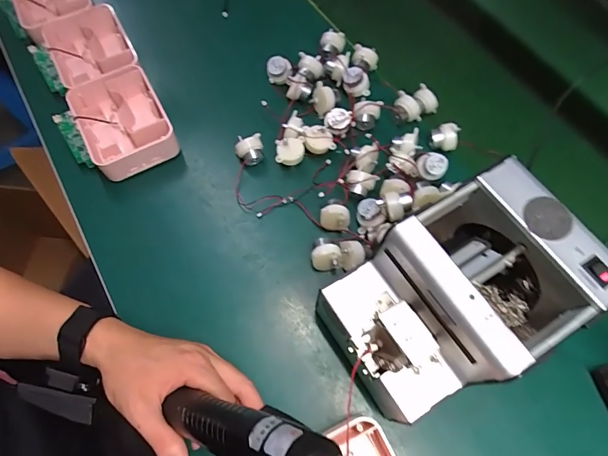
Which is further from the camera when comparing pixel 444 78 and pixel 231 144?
pixel 444 78

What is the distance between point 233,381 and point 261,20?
57.9cm

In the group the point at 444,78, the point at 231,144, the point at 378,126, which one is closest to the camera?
the point at 378,126

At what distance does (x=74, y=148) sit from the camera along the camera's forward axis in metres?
0.448

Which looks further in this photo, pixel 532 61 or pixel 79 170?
pixel 532 61

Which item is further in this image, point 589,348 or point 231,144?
point 231,144

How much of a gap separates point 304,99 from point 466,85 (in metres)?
0.870

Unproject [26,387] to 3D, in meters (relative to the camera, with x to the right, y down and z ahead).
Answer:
(-0.241, 0.139, 0.312)

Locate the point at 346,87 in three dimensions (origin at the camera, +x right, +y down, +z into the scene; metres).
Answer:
(0.053, -0.180, 0.501)

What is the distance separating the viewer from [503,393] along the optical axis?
379 mm

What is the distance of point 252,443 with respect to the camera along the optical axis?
0.223 meters

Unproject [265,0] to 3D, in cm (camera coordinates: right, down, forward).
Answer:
(-6.5, -37.3, 63.7)

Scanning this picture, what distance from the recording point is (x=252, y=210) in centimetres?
44.6

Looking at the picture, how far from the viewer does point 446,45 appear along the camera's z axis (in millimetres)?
1089

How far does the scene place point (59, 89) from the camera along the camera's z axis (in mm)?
486

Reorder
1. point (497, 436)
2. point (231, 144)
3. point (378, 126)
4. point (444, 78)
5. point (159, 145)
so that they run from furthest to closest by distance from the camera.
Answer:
1. point (444, 78)
2. point (231, 144)
3. point (378, 126)
4. point (159, 145)
5. point (497, 436)

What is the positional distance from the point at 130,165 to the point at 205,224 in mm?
112

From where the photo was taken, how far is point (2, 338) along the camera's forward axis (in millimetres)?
325

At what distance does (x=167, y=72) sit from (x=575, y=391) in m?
0.886

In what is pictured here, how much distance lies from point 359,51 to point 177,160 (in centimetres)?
27.3

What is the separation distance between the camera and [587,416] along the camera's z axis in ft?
1.237

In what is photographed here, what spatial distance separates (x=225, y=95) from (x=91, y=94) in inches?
16.42

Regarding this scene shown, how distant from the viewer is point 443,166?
0.454m
